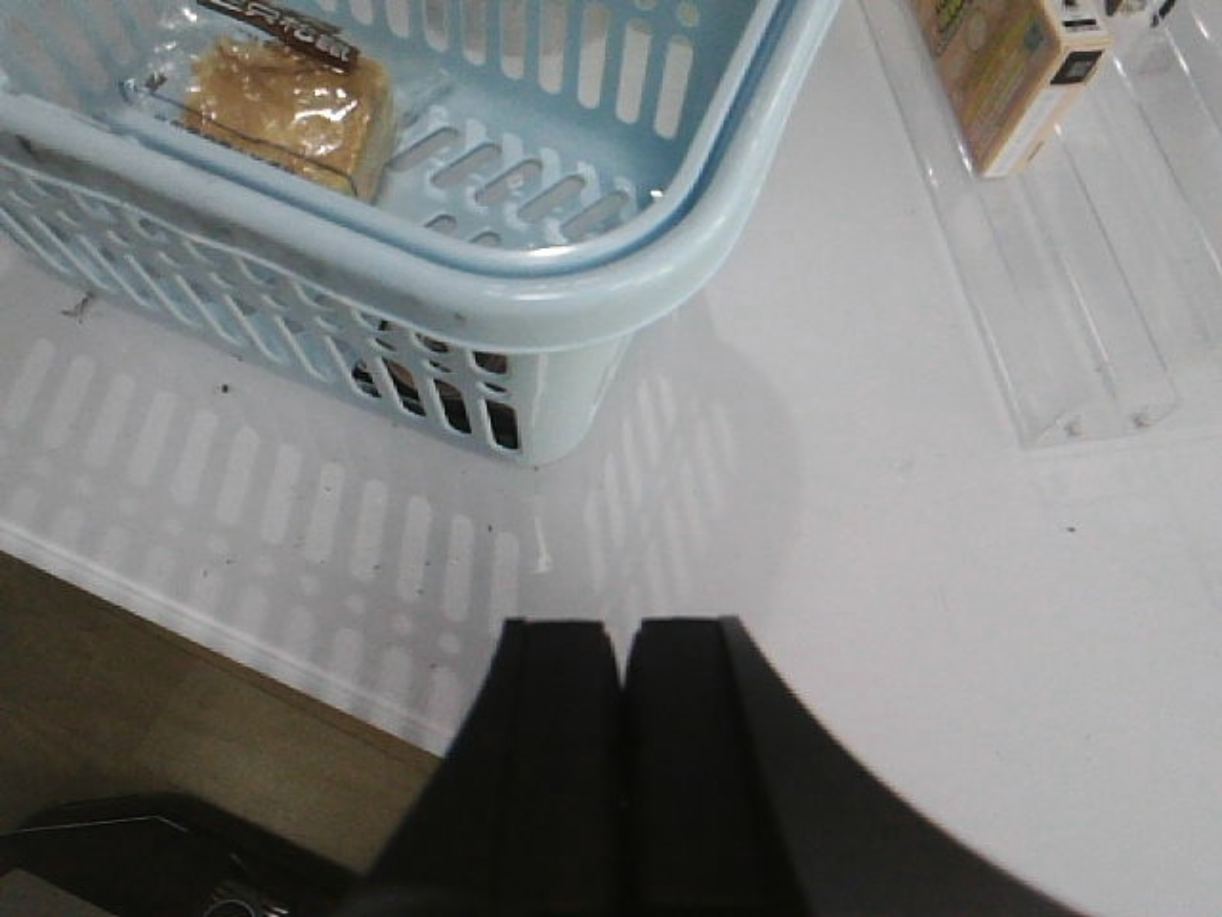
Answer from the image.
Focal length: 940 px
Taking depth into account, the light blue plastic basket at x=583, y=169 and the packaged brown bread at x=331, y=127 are 5in apart.
